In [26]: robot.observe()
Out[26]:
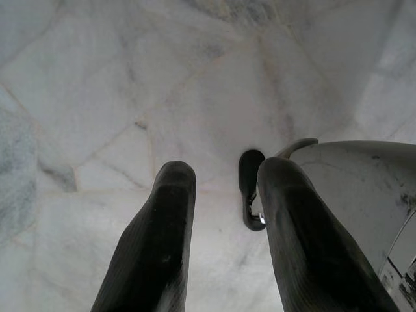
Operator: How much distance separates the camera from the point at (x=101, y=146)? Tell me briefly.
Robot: Looks like 64.4 cm.
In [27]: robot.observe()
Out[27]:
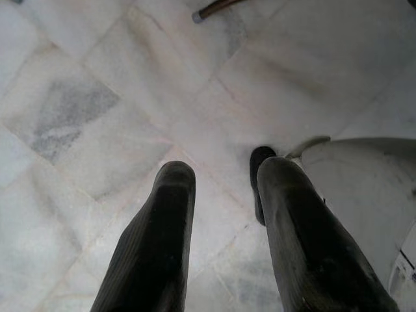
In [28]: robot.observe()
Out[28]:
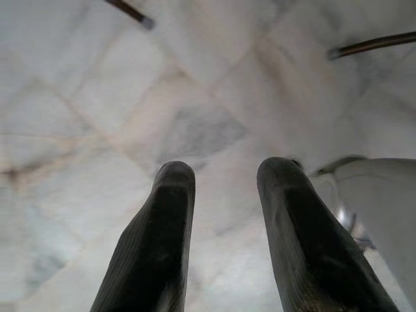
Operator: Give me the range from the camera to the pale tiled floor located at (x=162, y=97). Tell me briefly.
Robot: 63.7 cm, roughly.
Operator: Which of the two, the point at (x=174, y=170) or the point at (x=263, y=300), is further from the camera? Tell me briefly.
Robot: The farther one is the point at (x=263, y=300).
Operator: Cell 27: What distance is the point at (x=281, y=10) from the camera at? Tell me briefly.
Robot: The depth is 62.6 cm.
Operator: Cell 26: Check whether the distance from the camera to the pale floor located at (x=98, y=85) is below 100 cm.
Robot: yes
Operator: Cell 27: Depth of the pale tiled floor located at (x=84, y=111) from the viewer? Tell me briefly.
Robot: Close to 65.6 cm.
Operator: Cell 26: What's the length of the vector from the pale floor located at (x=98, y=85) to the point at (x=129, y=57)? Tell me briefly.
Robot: Straight line: 10.1 cm.
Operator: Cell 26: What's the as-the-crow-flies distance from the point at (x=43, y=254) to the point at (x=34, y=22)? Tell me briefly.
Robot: 57.4 cm
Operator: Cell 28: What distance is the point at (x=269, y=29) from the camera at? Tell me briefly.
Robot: Somewhere near 64.1 cm.
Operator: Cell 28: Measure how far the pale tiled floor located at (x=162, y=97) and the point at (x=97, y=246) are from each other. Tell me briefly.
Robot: ~39.5 cm
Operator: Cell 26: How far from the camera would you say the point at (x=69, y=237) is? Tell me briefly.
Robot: Depth: 65.7 cm.
